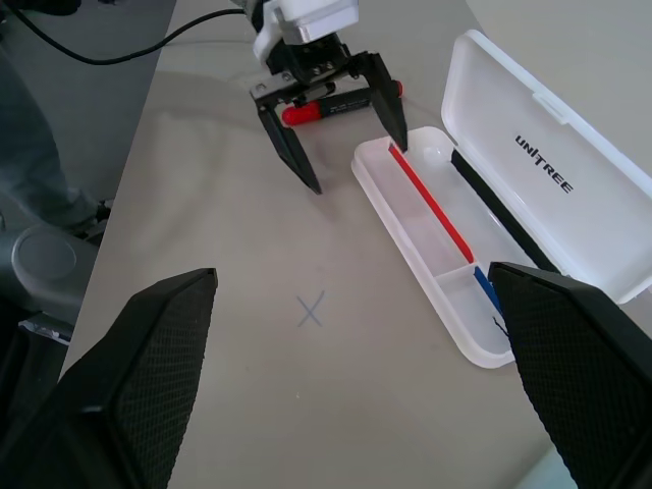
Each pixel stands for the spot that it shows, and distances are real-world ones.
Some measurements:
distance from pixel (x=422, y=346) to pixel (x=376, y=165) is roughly 15.9 cm
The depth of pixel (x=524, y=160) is 28.9 cm.
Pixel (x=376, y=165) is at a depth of 33.9 cm.
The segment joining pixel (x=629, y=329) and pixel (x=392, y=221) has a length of 23.3 cm.
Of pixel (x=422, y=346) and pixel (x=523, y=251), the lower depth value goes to pixel (x=422, y=346).
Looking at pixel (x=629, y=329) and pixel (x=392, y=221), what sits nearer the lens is pixel (x=629, y=329).
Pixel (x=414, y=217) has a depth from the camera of 30.6 cm.
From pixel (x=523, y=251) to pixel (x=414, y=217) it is 8.1 cm.
